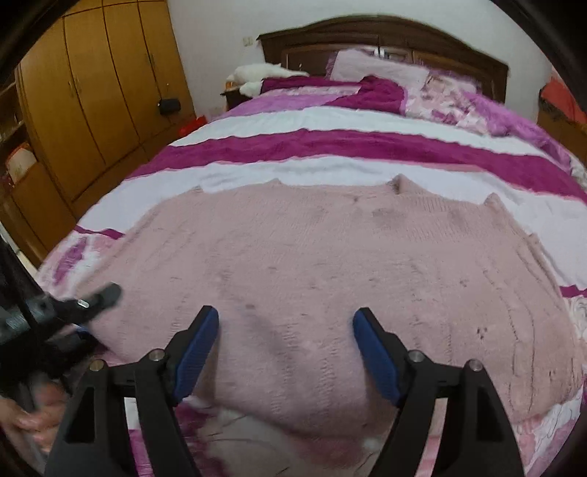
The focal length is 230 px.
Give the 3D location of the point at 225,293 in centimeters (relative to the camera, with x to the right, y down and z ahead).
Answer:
(-3.9, 2.9, 14.5)

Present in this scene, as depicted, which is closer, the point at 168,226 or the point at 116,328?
the point at 116,328

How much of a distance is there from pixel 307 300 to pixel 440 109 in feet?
2.344

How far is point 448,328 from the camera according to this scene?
106 millimetres

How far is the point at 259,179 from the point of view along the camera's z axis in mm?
293

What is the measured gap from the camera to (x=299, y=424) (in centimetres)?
8.9

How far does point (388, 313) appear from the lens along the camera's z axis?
0.397ft

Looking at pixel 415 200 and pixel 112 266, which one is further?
pixel 415 200

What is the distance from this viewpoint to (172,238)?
19.8 cm

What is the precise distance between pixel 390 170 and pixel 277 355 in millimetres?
270

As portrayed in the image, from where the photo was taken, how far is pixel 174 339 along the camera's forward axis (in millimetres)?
83

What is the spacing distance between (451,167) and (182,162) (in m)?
0.507

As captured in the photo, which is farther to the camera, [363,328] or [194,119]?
[194,119]

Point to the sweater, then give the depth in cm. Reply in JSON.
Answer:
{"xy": [330, 279], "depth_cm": 14.6}

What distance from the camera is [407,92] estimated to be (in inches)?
23.67

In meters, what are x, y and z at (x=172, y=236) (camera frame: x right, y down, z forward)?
(-0.109, -0.014, 0.201)

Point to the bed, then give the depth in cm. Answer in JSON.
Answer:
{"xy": [330, 147], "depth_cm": 34.0}

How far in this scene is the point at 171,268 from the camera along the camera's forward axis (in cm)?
16.8

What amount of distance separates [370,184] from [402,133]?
0.258 metres
